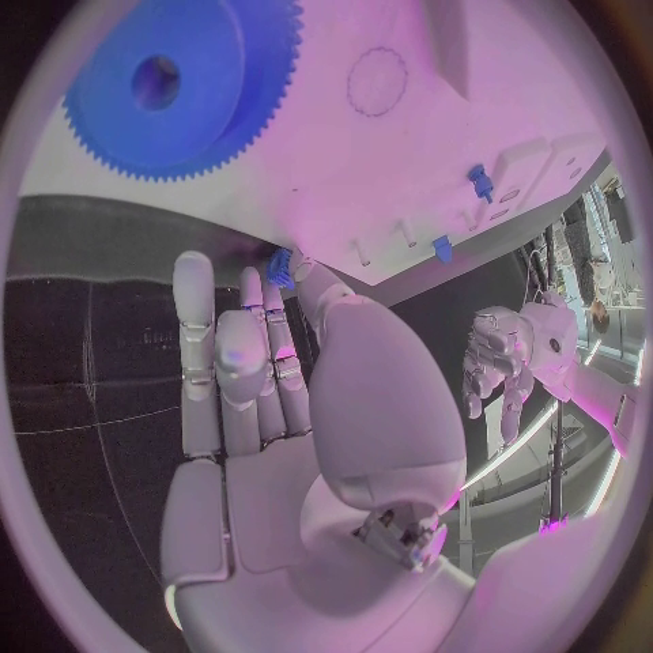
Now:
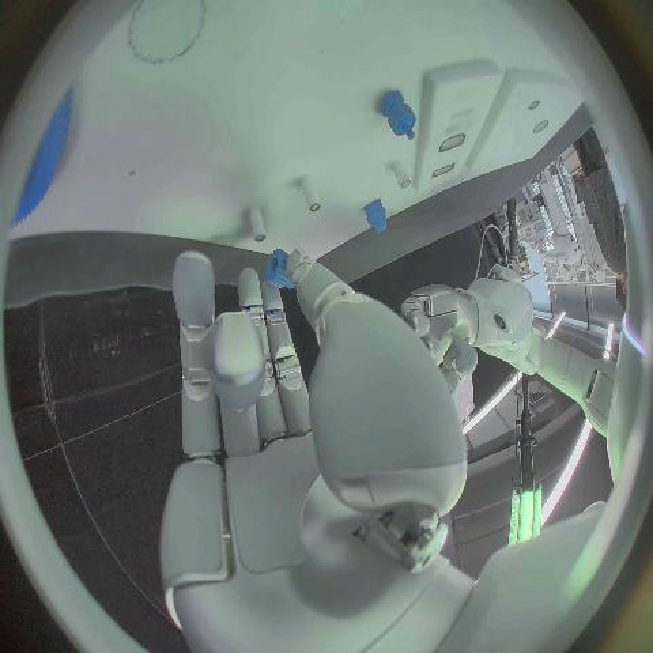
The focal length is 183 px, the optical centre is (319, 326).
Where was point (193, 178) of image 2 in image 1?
[335, 209]
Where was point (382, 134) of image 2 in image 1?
[464, 192]
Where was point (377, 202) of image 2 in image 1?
[444, 237]
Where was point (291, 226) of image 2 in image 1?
[379, 253]
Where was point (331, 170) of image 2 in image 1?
[423, 215]
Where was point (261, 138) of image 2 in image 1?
[391, 190]
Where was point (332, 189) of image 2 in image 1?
[418, 228]
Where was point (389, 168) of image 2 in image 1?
[460, 213]
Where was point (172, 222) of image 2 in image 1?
[300, 238]
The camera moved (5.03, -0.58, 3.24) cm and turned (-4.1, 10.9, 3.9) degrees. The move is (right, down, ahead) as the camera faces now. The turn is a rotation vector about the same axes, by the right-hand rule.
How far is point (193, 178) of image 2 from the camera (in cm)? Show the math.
In image 1: (335, 209)
Lens distortion: too large to triangulate
Estimated depth ≈ 6.9 cm
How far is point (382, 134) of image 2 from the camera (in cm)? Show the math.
In image 1: (464, 192)
Lens distortion: too large to triangulate
Estimated depth ≈ 8.8 cm
